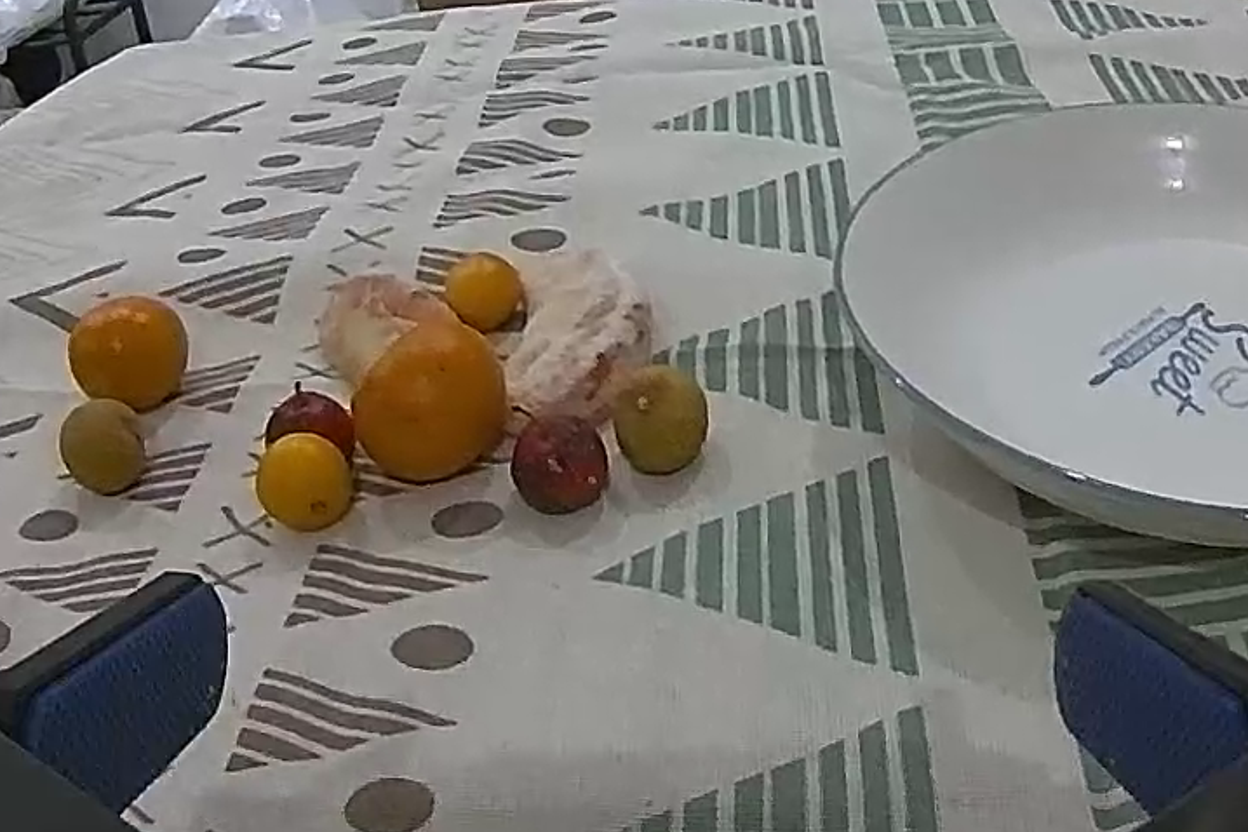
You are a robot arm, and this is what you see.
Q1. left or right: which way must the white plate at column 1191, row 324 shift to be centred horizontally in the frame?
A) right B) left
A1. B

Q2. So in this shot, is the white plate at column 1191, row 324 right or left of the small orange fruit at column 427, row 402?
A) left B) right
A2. B

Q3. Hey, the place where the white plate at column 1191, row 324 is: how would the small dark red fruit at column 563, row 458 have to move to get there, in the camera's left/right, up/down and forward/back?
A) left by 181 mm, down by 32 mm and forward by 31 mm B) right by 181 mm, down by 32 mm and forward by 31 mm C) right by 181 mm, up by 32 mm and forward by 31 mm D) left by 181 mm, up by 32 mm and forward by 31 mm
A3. C

